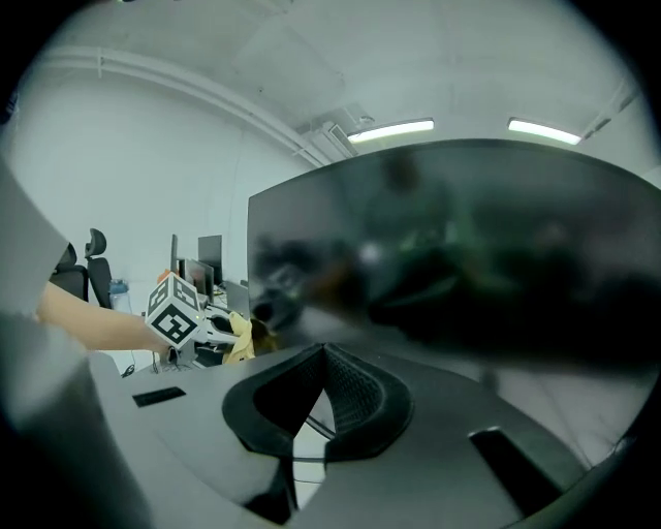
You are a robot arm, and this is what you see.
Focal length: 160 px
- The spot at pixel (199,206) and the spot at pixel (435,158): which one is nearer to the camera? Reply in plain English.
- Comparing the spot at pixel (199,206) and the spot at pixel (435,158), the smaller distance from the camera belongs to the spot at pixel (435,158).
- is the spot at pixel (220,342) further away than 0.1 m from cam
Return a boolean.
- true
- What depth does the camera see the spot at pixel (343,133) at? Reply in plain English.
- In camera coordinates, the spot at pixel (343,133) has a depth of 2.11 m.
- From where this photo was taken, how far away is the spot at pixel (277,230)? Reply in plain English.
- The distance from the camera to the spot at pixel (277,230) comes out to 0.20 m.
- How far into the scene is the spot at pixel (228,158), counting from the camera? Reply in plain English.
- The camera depth at the spot at pixel (228,158) is 1.59 m.
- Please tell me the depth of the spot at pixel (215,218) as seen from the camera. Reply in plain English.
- In this image, the depth of the spot at pixel (215,218) is roughly 1.62 m.
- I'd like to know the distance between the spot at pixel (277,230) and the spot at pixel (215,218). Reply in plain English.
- distance from the spot at pixel (277,230) to the spot at pixel (215,218) is roughly 2.01 m
